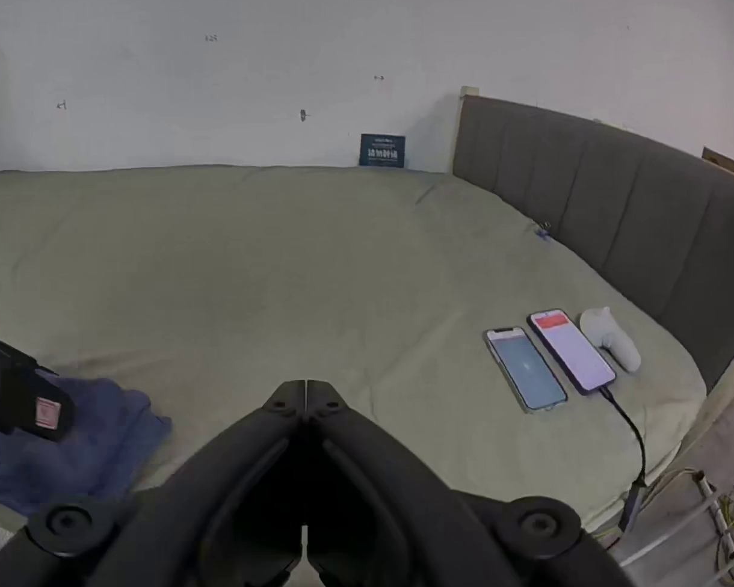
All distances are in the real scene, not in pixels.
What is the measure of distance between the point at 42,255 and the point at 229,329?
439 mm

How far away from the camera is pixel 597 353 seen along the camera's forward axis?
0.447 metres

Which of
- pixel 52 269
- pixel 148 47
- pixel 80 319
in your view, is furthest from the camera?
pixel 148 47

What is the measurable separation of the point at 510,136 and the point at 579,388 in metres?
0.732

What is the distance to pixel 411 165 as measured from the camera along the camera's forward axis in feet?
4.197

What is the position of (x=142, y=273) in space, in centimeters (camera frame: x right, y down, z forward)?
(-36.1, -2.0, 47.3)

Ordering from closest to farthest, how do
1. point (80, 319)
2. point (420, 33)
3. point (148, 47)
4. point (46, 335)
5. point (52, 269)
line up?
point (46, 335), point (80, 319), point (52, 269), point (148, 47), point (420, 33)

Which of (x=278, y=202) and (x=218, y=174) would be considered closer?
(x=278, y=202)

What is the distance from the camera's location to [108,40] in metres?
0.714

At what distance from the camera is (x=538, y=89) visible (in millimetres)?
1206

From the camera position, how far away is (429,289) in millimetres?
551

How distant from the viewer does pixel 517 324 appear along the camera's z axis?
0.497 metres

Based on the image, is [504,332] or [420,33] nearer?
[504,332]

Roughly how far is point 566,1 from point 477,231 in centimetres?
133.0

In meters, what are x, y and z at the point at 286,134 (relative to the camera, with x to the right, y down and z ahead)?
(-0.280, -0.564, 1.100)

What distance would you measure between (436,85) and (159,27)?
41.09 inches

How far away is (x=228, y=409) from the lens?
1.074ft

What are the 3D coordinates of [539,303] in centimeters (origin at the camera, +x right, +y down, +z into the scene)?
(29.3, 2.6, 54.2)

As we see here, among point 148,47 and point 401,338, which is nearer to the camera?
point 401,338

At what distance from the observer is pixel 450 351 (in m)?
0.445

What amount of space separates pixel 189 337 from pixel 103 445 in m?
0.195

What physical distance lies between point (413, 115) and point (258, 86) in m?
0.587

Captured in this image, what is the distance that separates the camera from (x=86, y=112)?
0.834m
